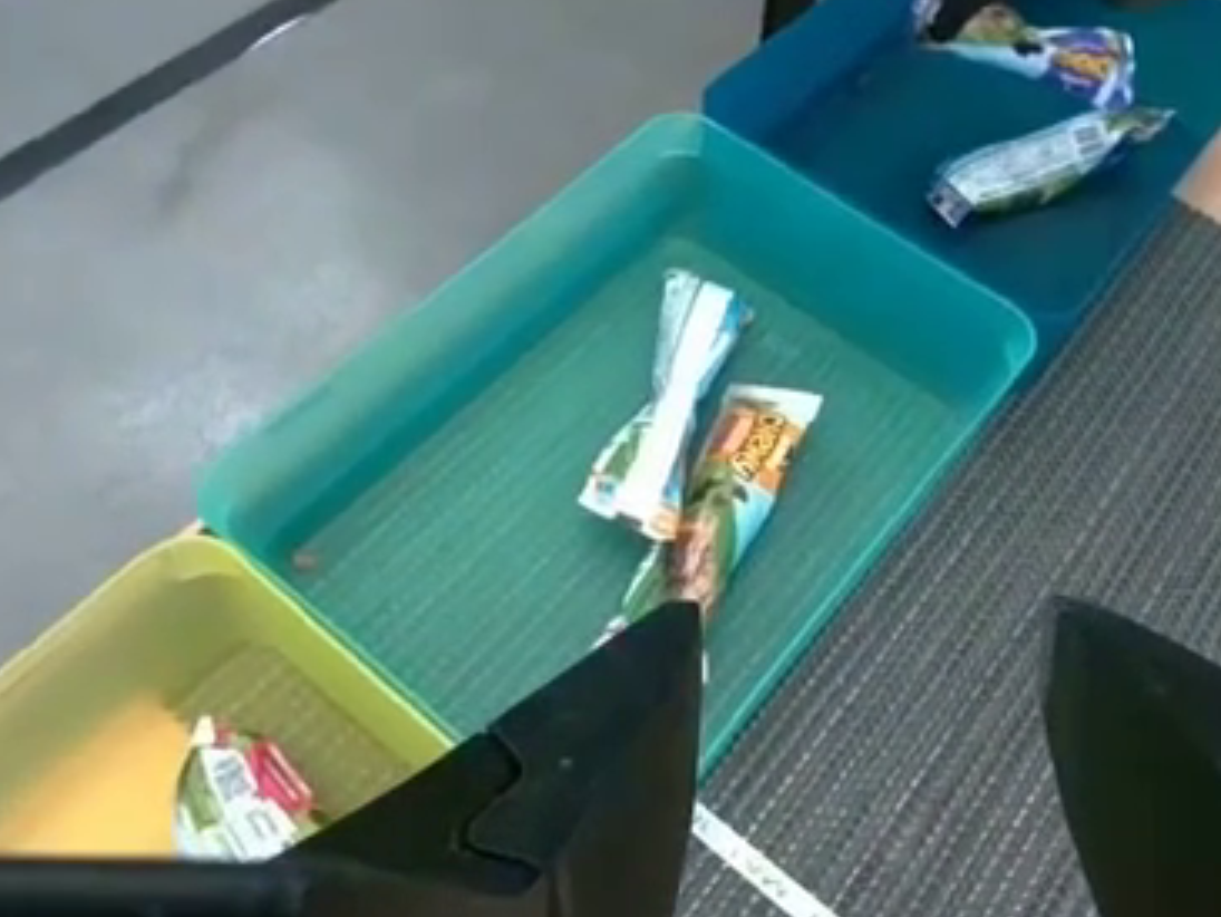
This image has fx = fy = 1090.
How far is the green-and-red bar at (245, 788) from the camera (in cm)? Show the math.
True size ≈ 3.9 cm
Edge pixels: (178, 788), (306, 788)
Apparent size = 306 − 178 = 128 px
Distance from the camera = focal length × true size / apparent size = 1090 × 3.9 / 128 = 33.2 cm
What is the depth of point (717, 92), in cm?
46.7
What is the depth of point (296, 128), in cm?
165.8
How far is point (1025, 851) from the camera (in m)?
0.376
